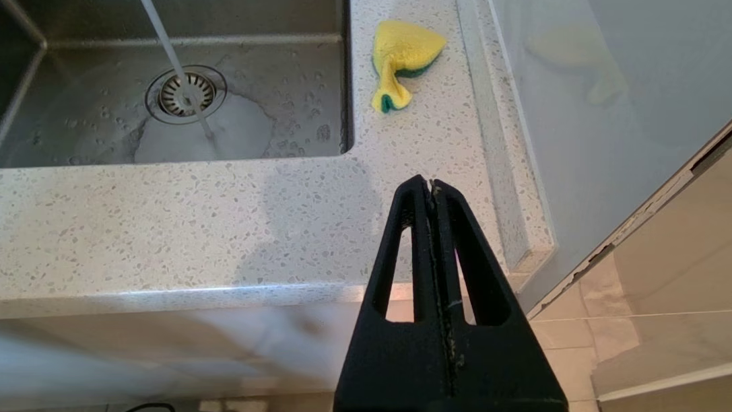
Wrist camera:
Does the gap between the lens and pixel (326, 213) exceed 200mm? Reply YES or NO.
YES
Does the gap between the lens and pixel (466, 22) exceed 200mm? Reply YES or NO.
YES
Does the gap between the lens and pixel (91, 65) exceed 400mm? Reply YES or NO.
YES
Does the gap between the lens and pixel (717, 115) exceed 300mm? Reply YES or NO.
NO
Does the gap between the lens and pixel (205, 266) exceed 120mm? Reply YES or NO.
YES
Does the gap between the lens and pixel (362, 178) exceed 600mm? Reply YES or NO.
NO
